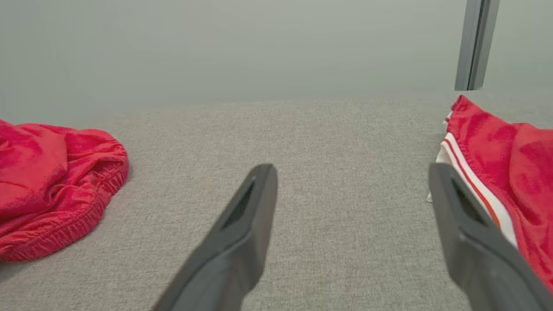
Estimate how far from the lens the surface at [328, 263] is. In millimeters, please. Roughly is fine. Don't use digits.

Two hundred forty-eight millimetres.

Which is farther away in this picture, the surface at [74, 86] or the surface at [345, 272]?

The surface at [74, 86].

How far into the scene is the surface at [263, 145], counting from the camera? In millimeters, please. Roughly is fine. Don't use digits.

Three hundred eighty-eight millimetres.

What is the direct line distance between the surface at [74, 86] and the surface at [263, 145]? In millimeters, please. Roughly is fine. Don't use digits.

Six hundred seven millimetres.

What is the direct line distance between the surface at [385, 24] and the surface at [77, 178]? In millimeters, please. Roughly is fine. Don't use digits.

Five hundred eighty-five millimetres.

Tell me the distance between the surface at [260, 146] and the surface at [328, 263]. In millimeters, please. Roughly is fine. Don't use digits.

One hundred sixty-nine millimetres.

For my depth test, please say which of the surface at [385, 24] and the surface at [77, 178] is the farther object.

The surface at [385, 24].

